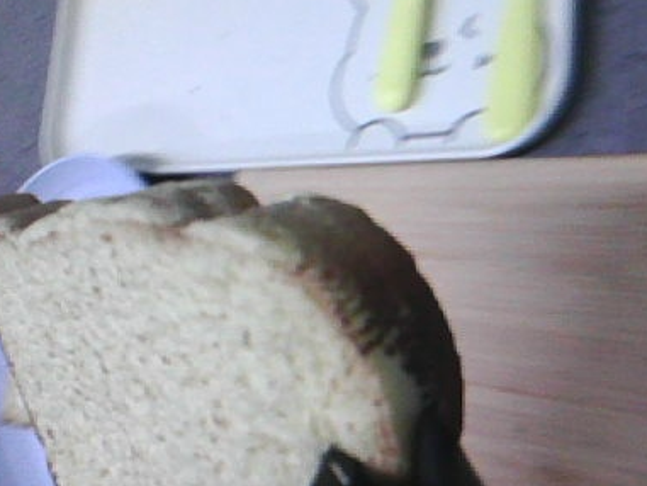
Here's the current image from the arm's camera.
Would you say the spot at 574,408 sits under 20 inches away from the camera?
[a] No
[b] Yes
[b]
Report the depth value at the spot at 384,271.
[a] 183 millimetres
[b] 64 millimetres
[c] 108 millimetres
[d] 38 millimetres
[c]
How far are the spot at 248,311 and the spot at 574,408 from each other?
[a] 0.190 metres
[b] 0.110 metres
[a]
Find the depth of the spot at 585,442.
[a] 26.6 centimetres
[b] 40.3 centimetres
[a]
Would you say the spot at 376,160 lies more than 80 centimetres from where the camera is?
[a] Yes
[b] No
[b]
